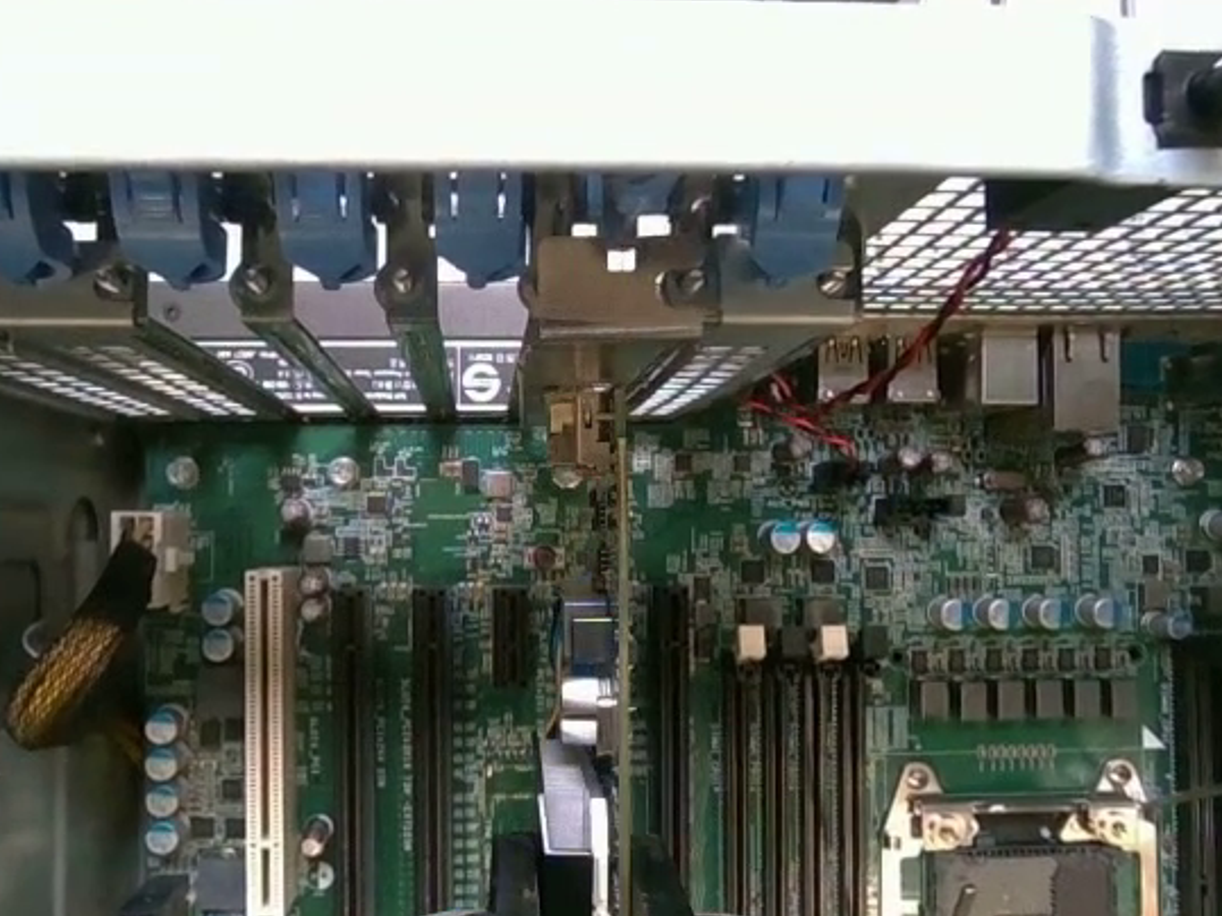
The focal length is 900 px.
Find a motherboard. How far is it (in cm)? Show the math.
Location: (905, 633)
Edges: (147, 707), (1197, 720)
Span in the image = sqrt((1197 - 147)**2 + (720 - 707)**2) = 1050 px
True span ~ 27.8 cm
Depth = focal length * true span / span in the image = 900 * 27.8 / 1050 = 23.8 cm
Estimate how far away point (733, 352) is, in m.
0.145
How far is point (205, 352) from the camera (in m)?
0.151
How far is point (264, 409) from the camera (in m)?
0.215
